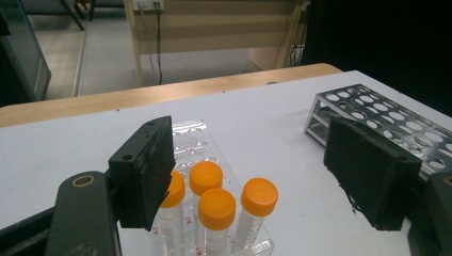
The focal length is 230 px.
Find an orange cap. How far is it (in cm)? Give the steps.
Location: (216, 201)
Endpoints: (216, 189), (216, 229)
Span in pixels = 229 − 189 = 40 px
Actual span ≈ 2.2 cm
Depth = focal length × actual span ÷ span in pixels = 230 × 2.2 ÷ 40 = 12.7 cm
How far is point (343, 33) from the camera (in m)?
1.262
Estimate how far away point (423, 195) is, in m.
0.062
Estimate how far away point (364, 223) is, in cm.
26.1
